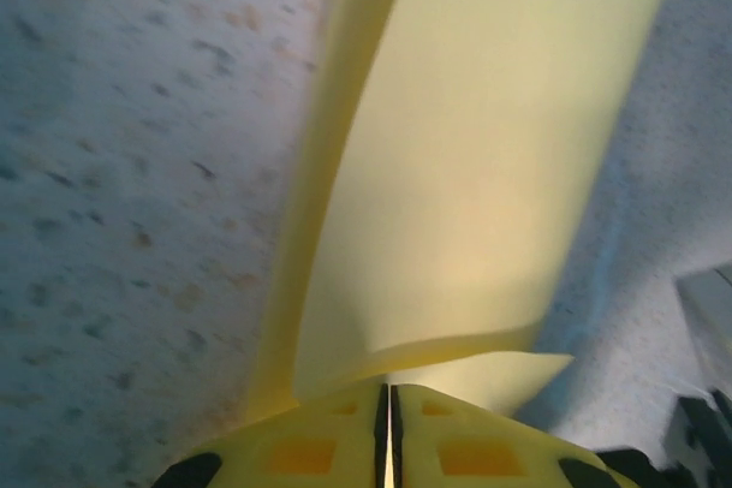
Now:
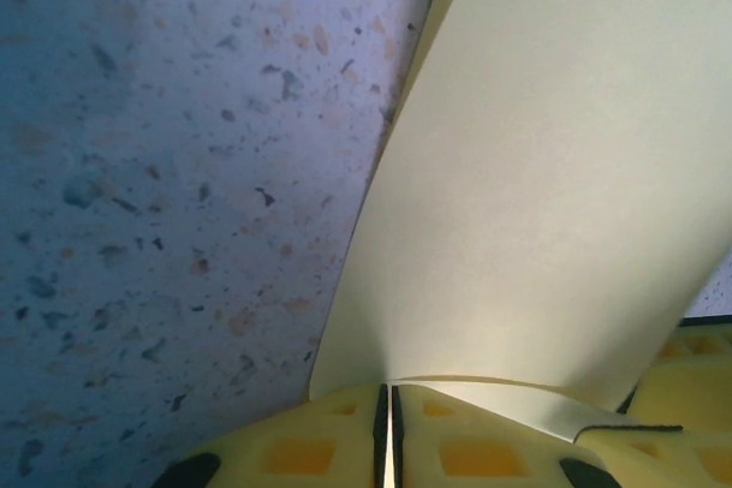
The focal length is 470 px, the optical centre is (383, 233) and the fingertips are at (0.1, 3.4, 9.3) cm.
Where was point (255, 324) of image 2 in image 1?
[202, 299]
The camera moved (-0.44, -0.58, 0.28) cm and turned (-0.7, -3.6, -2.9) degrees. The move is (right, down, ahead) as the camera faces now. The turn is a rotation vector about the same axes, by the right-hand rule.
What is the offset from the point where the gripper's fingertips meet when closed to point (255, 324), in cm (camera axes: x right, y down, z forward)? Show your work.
In image 1: (202, 299)
Lens distortion: small
Without the rotation = (202, 299) rotated by (0.7, 3.6, 2.9) degrees = (233, 283)
Shift in y = 283 - 324 = -41 px
Pixels from centre = 283 - 233 = 50 px
Depth = (focal length · move down - pixels from centre · move ahead) / shift = (470 · (-0.58) - 50 · 0.28) / (-41) = (-272.6 - 14) / (-41) = -286.6 / (-41) = 7.0 cm
Right of the camera = (x - centre x) · depth / focal length = (255 - 383) · 7.0 / 470 = -1.9 cm
Down from the camera = (y - centre y) · depth / focal length = (324 - 233) · 7.0 / 470 = 1.4 cm
Offset = (right, down, depth) - fingertips = (-1.9, 1.4, 7.0) - (0.1, 3.4, 9.3) = (-2.0, -2.0, -2.3) cm
Between the fingers? no
